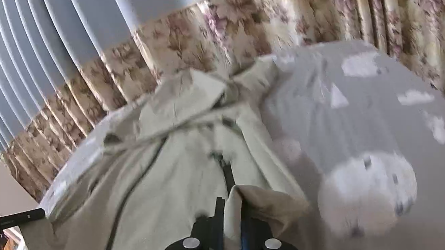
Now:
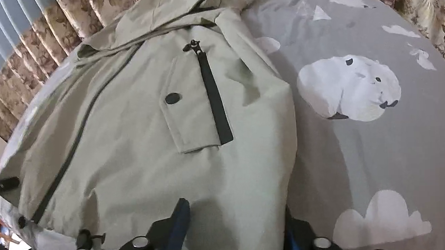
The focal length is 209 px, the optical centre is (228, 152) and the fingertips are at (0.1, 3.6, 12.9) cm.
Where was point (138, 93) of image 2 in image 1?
[168, 201]
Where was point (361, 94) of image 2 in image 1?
[378, 204]
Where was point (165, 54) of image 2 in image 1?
[190, 158]
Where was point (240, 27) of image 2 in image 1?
[261, 133]
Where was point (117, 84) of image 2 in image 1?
[146, 186]
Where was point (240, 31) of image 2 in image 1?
[261, 139]
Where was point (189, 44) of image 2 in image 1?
[214, 154]
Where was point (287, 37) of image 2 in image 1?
[307, 135]
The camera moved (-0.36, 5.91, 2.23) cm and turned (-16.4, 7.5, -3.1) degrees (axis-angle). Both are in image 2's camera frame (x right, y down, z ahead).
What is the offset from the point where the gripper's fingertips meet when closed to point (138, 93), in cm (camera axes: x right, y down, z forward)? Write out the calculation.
In image 1: (168, 201)
Lens distortion: too large to triangulate
Depth by eye ≈ 22.4 cm
Right of the camera ≈ -10.7 cm
Down from the camera ≈ -7.0 cm
Offset = (right, down, depth) − fingertips = (-10.7, -7.0, 22.4) − (0.1, 3.6, 12.9) = (-10.8, -10.6, 9.5) cm
Would the fingertips close on that exact spot? no
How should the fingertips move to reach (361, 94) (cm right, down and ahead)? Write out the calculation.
In image 1: (378, 204)
Lens distortion: too large to triangulate
Depth by eye ≈ 15.5 cm
Right of the camera ≈ 12.0 cm
Down from the camera ≈ -5.2 cm
Offset = (right, down, depth) − fingertips = (12.0, -5.2, 15.5) − (0.1, 3.6, 12.9) = (11.9, -8.8, 2.6) cm
Would the fingertips close on that exact spot? no
